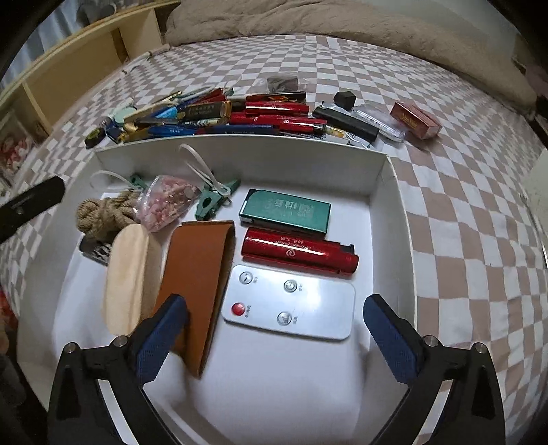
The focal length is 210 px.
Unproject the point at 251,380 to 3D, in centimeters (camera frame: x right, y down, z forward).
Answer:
(-1.5, 9.2, 11.1)

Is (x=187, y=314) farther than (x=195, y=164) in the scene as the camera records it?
No

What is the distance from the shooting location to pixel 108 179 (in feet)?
0.66

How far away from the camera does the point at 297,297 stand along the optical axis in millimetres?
130

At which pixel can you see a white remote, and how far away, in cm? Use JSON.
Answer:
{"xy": [287, 301], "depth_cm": 12.9}

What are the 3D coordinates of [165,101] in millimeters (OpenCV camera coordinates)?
(-212, -259, 305)

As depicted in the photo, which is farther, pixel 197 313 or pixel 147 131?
pixel 147 131

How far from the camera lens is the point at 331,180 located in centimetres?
17.0

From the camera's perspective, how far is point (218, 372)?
113 millimetres

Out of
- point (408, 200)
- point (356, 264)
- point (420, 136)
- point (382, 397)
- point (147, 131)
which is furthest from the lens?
point (147, 131)

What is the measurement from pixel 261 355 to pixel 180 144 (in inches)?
7.00

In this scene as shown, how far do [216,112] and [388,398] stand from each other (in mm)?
318

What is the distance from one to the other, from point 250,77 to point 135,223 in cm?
36.6

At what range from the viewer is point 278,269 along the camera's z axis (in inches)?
5.66

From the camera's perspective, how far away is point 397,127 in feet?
0.69

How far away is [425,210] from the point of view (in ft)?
0.54

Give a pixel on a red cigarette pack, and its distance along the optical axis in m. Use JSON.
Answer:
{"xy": [416, 119], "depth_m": 0.187}

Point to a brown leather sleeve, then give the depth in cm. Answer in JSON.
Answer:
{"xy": [198, 274], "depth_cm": 12.5}

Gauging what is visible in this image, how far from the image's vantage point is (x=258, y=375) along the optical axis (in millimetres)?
113

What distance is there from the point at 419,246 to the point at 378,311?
0.311 feet

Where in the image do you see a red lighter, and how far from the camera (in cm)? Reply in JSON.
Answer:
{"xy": [298, 253], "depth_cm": 14.1}
